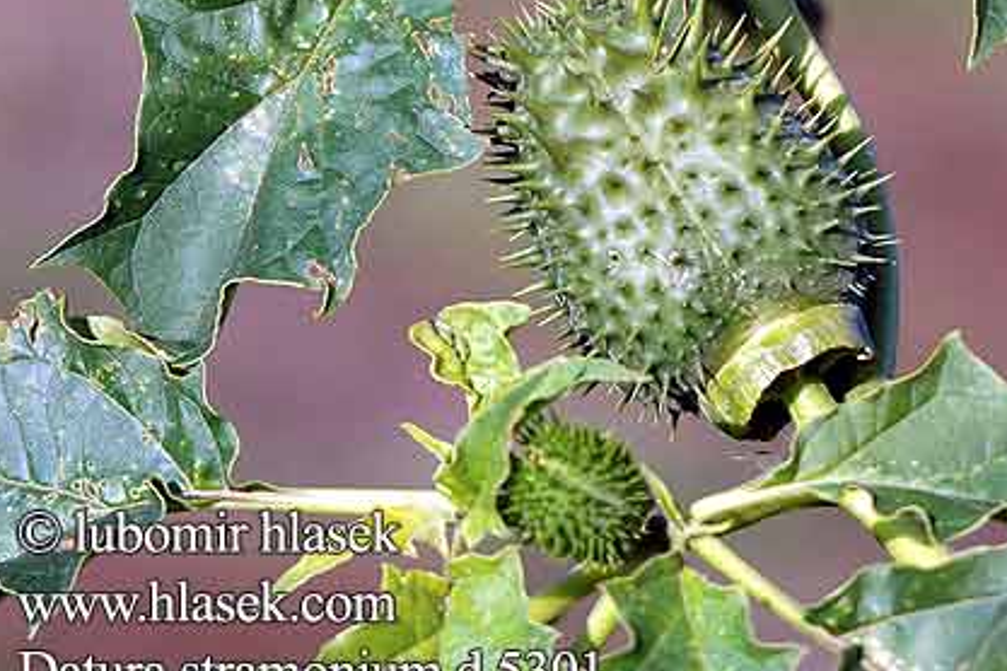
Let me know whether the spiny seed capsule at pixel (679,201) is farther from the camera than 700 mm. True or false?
false
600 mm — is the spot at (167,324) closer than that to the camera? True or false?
true
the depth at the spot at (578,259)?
315 mm
